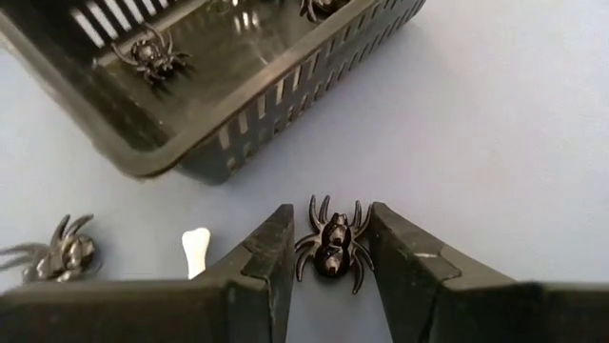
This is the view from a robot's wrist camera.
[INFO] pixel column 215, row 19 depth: 151mm
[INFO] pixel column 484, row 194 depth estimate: 116mm
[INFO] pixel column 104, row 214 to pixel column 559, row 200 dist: 168mm
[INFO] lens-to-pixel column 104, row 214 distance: 112mm
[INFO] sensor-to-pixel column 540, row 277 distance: 104mm
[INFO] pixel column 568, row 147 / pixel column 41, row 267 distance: 200mm
